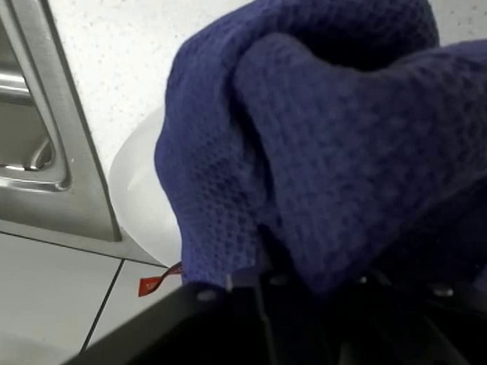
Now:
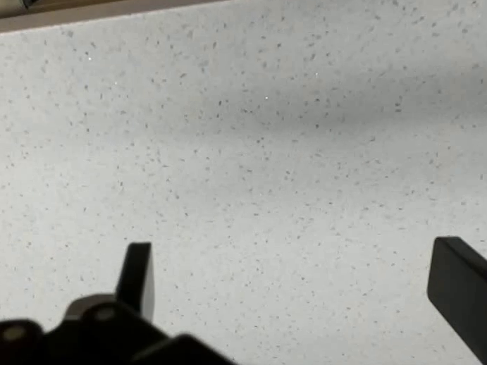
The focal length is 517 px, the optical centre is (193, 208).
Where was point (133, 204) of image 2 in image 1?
out of view
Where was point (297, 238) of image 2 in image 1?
out of view
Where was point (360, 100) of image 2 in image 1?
out of view
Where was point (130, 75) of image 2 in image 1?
out of view
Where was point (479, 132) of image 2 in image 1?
out of view
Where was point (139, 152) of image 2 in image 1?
out of view
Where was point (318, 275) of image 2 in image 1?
out of view
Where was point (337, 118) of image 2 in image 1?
out of view
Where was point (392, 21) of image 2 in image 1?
out of view
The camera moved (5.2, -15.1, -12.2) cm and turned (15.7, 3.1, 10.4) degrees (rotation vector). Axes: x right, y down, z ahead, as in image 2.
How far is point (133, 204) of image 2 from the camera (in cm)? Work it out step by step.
In image 1: out of view, so can't triangulate
Estimated depth ≈ 37.1 cm
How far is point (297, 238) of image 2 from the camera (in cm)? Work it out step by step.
In image 1: out of view, so can't triangulate
Estimated depth ≈ 36.9 cm
